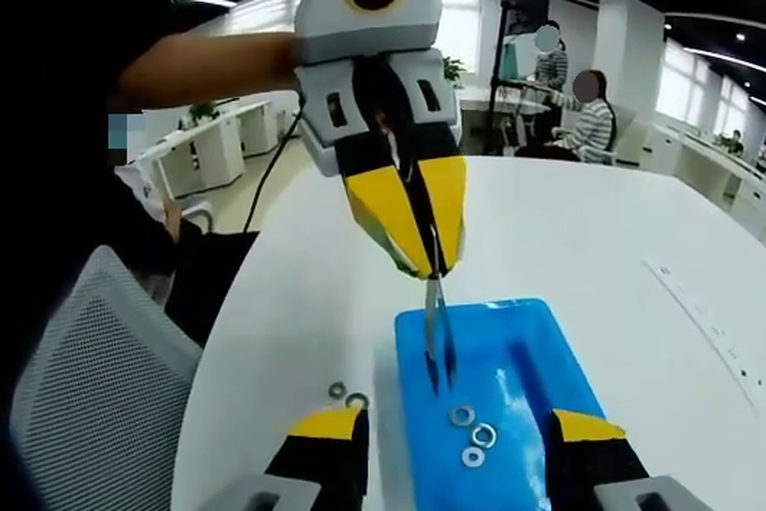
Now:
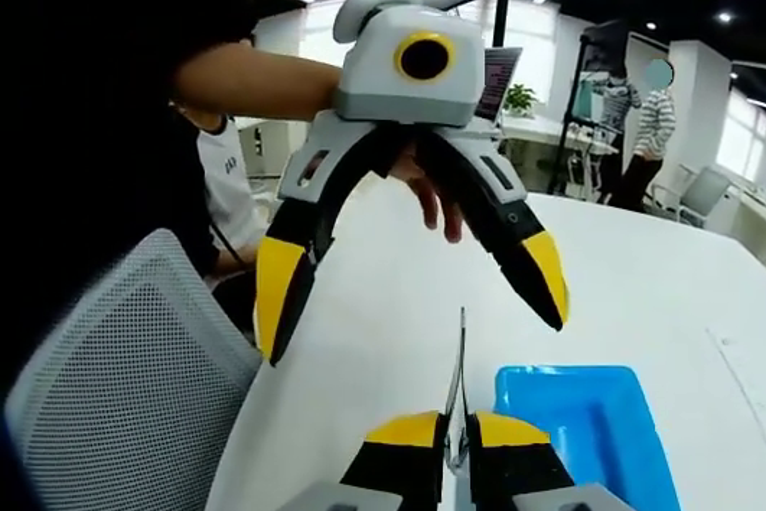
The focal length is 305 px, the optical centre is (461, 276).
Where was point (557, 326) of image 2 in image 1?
moved
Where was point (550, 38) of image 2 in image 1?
[476, 8]
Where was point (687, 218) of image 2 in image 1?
[625, 164]
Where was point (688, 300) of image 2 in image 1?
[621, 236]
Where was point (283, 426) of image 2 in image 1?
[224, 406]
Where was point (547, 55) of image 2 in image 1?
[473, 25]
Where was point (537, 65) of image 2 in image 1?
[463, 36]
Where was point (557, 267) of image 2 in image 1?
moved
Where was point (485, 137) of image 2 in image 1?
moved
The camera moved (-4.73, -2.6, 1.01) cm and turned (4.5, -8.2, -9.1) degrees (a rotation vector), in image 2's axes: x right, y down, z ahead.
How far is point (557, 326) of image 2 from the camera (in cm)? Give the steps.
In image 1: it moved, so can't triangulate
Depth: about 14.8 cm
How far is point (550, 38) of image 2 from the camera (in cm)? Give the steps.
In image 1: (476, 8)
Lens distortion: too large to triangulate
Depth: about 308.0 cm
